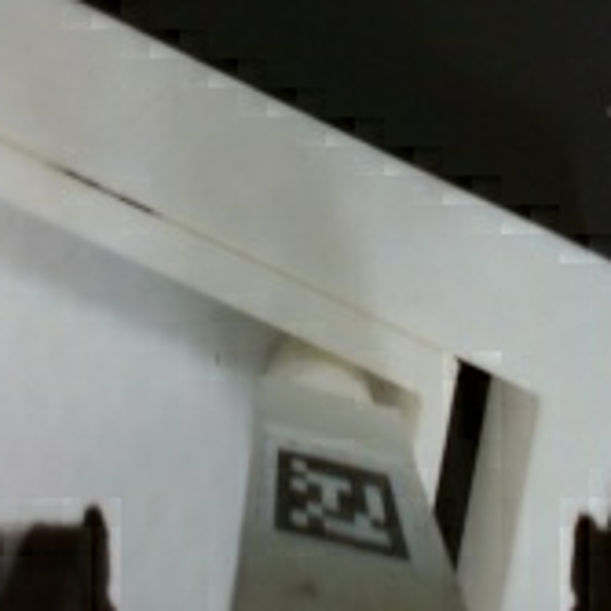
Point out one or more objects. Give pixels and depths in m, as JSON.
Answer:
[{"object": "leg", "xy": [334, 506], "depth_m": 0.094}]

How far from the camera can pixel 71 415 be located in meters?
0.156

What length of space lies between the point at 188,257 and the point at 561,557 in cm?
9.3

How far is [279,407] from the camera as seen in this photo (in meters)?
0.121

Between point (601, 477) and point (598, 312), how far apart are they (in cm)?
2.1

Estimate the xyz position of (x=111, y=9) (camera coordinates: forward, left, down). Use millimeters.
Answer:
(148, 50, -43)

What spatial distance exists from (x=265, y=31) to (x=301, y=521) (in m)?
0.084

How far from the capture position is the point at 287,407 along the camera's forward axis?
121mm

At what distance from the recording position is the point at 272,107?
12.3cm

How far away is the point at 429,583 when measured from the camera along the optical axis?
8.3 centimetres

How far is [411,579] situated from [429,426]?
0.050 metres

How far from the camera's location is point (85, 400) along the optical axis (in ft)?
0.512

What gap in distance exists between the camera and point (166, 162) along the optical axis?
0.125 metres

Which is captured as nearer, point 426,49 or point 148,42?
point 148,42

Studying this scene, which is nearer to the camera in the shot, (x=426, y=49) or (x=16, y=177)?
(x=16, y=177)

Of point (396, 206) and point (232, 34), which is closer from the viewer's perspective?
point (396, 206)

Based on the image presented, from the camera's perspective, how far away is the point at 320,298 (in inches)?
5.04

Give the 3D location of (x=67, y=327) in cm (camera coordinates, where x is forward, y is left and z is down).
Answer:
(15.4, 6.3, 0.3)
